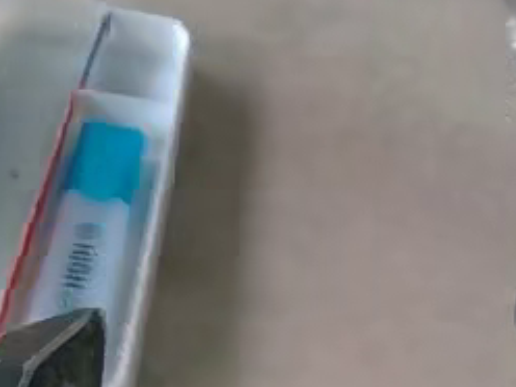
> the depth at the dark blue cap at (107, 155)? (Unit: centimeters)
26.2
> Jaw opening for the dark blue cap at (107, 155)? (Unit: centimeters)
2.2
